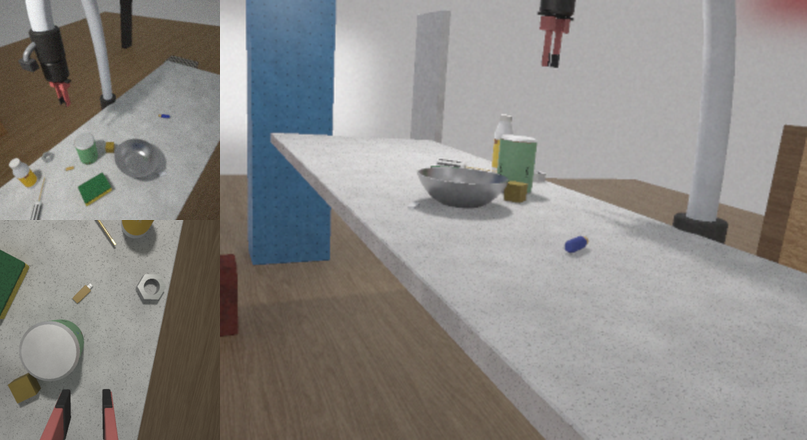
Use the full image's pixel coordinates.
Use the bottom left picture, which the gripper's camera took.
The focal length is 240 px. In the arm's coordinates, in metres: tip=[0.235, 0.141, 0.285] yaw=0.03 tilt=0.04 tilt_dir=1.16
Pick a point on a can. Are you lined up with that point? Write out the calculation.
Can: at (51, 349)
Spot straight below the gripper: (92, 348)
Gap right in the image ≈ -0.048 m
Gap up in the image ≈ 0.015 m
Image right, in the arm's axes = (cos(yaw), sin(yaw)) = (cos(0.03), sin(0.03)) = (1.000, 0.030)
Image up, in the arm's axes = (-sin(yaw), cos(yaw)) = (-0.030, 1.000)
Move = gap right × image right + gap up × image up = -0.048 × (1.000, 0.030) + 0.015 × (-0.030, 1.000) = (-0.048, 0.014) m
Goal = tip + move = (0.235, 0.141) + (-0.048, 0.014) = (0.187, 0.155) m
Distance to move = √((-0.048)² + 0.014²) = 0.050 m
Lined up (within 0.02 m)? 0.050 ≥ 0.02, so no
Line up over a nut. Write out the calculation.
Nut: at (157, 283)
Spot straight below the gripper: (92, 348)
Gap right in the image ≈ 0.105 m
Gap up in the image ≈ 0.104 m
Image right, in the arm's axes = (cos(yaw), sin(yaw)) = (cos(0.03), sin(0.03)) = (1.000, 0.030)
Image up, in the arm's axes = (-sin(yaw), cos(yaw)) = (-0.030, 1.000)
Move = gap right × image right + gap up × image up = 0.105 × (1.000, 0.030) + 0.104 × (-0.030, 1.000) = (0.102, 0.107) m
Goal = tip + move = (0.235, 0.141) + (0.102, 0.107) = (0.337, 0.248) m
Distance to move = √(0.102² + 0.107²) = 0.148 m
Lined up before moving (within 0.02 m)? 0.148 ≥ 0.02, so no
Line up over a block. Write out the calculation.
Block: at (24, 387)
Spot straight below the gripper: (92, 348)
Gap right in the image ≈ -0.105 m
Gap up in the image ≈ -0.054 m
Image right, in the arm's axes = (cos(yaw), sin(yaw)) = (cos(0.03), sin(0.03)) = (1.000, 0.030)
Image up, in the arm's axes = (-sin(yaw), cos(yaw)) = (-0.030, 1.000)
Move = gap right × image right + gap up × image up = -0.105 × (1.000, 0.030) + (-0.054) × (-0.030, 1.000) = (-0.103, -0.057) m
Goal = tip + move = (0.235, 0.141) + (-0.103, -0.057) = (0.132, 0.084) m
Distance to move = √((-0.103)² + (-0.057)²) = 0.118 m
Lined up before moving (within 0.02 m)? 0.118 ≥ 0.02, so no
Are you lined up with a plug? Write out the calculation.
Plug: at (82, 293)
Spot straight below the gripper: (92, 348)
Gap right in the image ≈ -0.014 m
Gap up in the image ≈ 0.091 m
Image right, in the arm's axes = (cos(yaw), sin(yaw)) = (cos(0.03), sin(0.03)) = (1.000, 0.030)
Image up, in the arm's axes = (-sin(yaw), cos(yaw)) = (-0.030, 1.000)
Move = gap right × image right + gap up × image up = -0.014 × (1.000, 0.030) + 0.091 × (-0.030, 1.000) = (-0.017, 0.091) m
Goal = tip + move = (0.235, 0.141) + (-0.017, 0.091) = (0.218, 0.232) m
Distance to move = √((-0.017)² + 0.091²) = 0.093 m
Lined up (within 0.02 m)? 0.093 ≥ 0.02, so no
